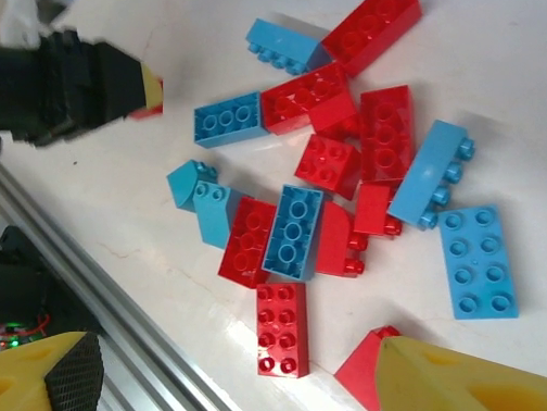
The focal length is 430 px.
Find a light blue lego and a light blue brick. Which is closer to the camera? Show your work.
Light blue lego: pixel (436, 167), depth ≈ 25.1 cm
Light blue brick: pixel (217, 201), depth ≈ 32.1 cm
Depths: 25.1 < 32.1
Closer to the camera: light blue lego
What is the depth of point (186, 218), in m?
0.382
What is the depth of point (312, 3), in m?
0.354
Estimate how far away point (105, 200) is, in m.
0.442
